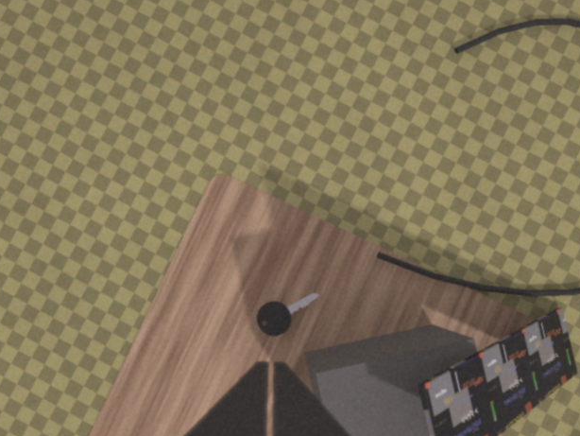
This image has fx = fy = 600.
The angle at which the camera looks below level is 85 deg.
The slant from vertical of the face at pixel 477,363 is 48 deg.
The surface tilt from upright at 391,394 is 90 deg.
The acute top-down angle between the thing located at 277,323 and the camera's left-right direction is 47 deg.
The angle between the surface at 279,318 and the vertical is 90 deg.
